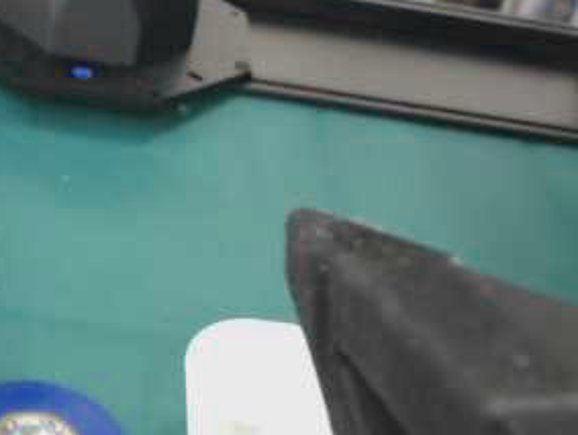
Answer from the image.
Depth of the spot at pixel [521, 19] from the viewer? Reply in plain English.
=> In camera coordinates, the spot at pixel [521, 19] has a depth of 105.7 cm.
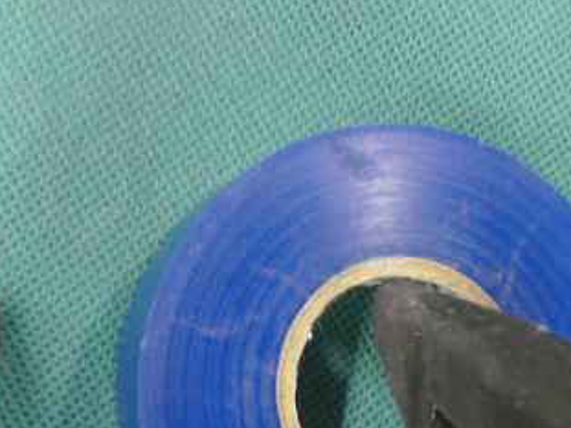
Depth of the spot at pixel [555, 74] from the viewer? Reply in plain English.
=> In camera coordinates, the spot at pixel [555, 74] has a depth of 19.8 cm.
